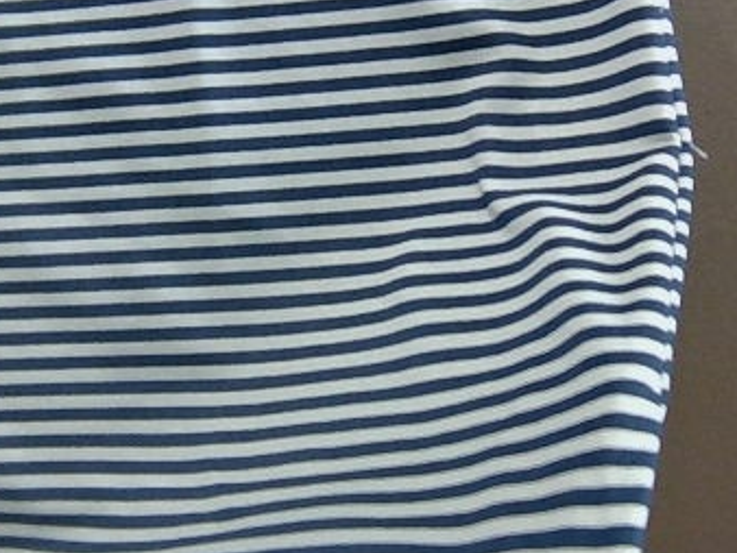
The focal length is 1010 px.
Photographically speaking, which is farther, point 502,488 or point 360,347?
point 360,347

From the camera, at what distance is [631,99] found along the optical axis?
21.6cm

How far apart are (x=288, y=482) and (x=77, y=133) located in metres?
0.10

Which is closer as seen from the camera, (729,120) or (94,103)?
(729,120)

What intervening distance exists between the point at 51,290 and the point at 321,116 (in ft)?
0.25

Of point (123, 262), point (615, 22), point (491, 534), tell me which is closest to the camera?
point (491, 534)

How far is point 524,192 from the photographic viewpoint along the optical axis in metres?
0.22

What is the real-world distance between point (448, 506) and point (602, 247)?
0.204ft

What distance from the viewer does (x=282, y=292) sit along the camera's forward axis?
0.24 m

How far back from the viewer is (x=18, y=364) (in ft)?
0.82

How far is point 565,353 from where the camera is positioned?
204 mm

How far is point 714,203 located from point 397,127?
0.07 metres

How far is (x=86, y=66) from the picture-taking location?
24.8cm

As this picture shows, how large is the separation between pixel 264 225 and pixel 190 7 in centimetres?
5.5

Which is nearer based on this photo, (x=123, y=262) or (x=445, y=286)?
(x=445, y=286)

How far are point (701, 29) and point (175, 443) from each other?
0.15 meters

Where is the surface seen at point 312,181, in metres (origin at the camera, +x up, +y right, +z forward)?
(0.022, -0.013, 0.238)

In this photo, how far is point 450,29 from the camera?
0.23m

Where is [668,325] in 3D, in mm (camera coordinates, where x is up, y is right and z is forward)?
(-10, 60, 199)

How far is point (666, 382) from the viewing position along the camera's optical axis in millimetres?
224

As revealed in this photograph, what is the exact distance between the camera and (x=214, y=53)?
24.2cm

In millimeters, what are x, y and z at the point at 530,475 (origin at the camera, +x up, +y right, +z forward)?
(-39, 32, 198)

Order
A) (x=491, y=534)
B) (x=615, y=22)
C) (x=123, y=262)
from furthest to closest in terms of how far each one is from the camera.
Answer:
(x=123, y=262) → (x=615, y=22) → (x=491, y=534)
